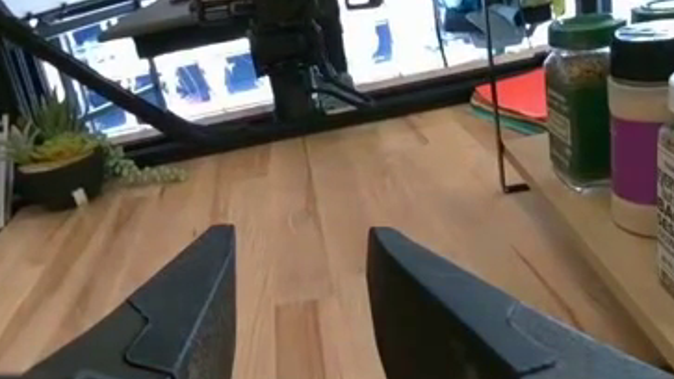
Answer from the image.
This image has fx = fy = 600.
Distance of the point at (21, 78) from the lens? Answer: around 70.8 cm
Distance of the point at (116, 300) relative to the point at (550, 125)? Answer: around 35.5 cm
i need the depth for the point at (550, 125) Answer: around 44.4 cm
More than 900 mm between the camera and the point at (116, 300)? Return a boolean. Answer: false
